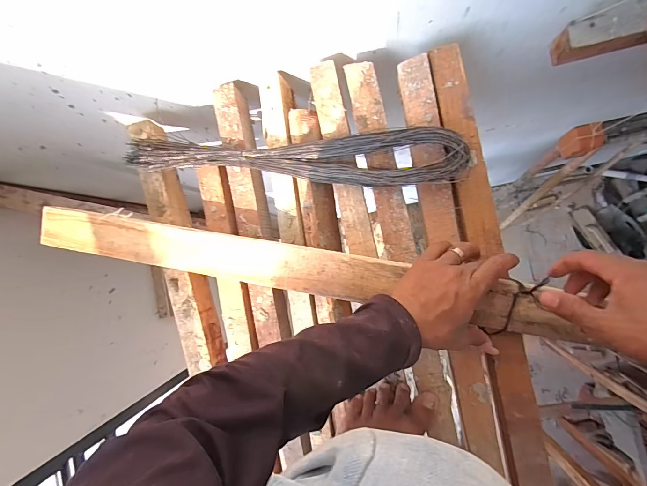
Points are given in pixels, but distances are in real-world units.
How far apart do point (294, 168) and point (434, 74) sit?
221 mm

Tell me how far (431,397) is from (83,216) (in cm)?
53.6

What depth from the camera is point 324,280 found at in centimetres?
43.8

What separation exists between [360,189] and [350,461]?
36.9 cm

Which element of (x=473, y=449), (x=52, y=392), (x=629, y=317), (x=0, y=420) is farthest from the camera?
(x=52, y=392)

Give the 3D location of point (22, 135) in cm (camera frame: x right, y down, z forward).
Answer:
(-49.9, -17.8, 57.2)

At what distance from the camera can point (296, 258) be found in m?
0.44

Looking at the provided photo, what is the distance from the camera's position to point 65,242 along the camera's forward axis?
49.8cm

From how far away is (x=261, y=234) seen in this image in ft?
1.61

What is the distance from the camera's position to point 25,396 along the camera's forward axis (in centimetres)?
78.9

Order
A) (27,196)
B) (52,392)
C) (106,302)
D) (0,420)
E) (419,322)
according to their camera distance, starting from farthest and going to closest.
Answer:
(106,302) > (52,392) > (0,420) > (27,196) > (419,322)

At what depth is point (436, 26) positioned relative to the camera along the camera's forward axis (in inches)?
18.71

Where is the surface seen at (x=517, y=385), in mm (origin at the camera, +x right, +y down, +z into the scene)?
(241, 177, 428)

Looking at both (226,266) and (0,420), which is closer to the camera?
(226,266)

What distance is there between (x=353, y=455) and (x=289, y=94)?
0.50 meters

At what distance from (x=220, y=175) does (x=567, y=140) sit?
64.0 cm

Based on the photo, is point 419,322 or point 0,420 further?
point 0,420

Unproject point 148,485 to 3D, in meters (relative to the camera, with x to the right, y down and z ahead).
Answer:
(-0.090, 0.124, 0.176)

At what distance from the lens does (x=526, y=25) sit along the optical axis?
51.9cm

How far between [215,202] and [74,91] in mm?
234

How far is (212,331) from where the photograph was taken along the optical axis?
532 millimetres

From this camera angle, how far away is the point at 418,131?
0.41 m
